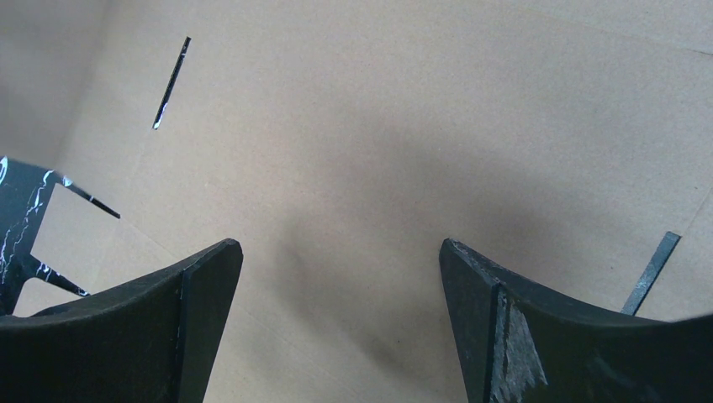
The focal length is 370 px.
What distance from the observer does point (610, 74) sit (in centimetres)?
13.5

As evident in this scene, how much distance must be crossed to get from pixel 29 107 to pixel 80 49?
69 millimetres

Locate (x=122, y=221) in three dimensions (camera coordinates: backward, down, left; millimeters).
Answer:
(-231, 10, 150)

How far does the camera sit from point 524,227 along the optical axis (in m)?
0.143

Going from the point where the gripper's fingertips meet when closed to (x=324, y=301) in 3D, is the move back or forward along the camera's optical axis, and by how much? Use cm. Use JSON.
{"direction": "forward", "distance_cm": 2.4}

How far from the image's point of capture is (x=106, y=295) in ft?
0.281

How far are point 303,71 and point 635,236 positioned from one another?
0.160 meters

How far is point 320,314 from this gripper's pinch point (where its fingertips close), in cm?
4.4

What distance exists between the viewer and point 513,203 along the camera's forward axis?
14.5cm

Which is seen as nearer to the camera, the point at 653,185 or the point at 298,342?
the point at 653,185

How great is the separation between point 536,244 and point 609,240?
2.4 cm

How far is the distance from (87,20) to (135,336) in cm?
27.9

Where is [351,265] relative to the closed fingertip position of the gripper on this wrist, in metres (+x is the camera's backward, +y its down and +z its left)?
(-0.020, 0.010, -0.005)

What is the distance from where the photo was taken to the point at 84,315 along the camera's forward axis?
7.0cm

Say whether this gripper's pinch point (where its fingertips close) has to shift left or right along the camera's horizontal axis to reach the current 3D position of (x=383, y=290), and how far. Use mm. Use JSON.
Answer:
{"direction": "right", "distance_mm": 20}

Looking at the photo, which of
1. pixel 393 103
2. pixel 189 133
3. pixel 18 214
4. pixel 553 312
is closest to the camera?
pixel 553 312

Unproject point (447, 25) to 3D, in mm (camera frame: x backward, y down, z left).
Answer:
(-159, -79, -40)

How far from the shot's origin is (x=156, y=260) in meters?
0.217

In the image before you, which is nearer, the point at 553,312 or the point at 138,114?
the point at 553,312

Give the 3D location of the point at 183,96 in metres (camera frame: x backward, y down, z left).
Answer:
(-0.216, -0.065, 0.104)

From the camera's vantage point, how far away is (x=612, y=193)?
0.133 metres

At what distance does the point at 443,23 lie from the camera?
16.0 cm

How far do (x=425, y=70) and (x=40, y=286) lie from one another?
0.300 m

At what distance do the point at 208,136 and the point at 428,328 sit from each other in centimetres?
15.7

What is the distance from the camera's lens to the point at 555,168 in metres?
0.140

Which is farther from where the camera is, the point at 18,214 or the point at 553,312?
the point at 18,214

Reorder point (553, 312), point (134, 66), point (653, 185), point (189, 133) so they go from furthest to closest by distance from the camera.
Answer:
1. point (134, 66)
2. point (189, 133)
3. point (653, 185)
4. point (553, 312)
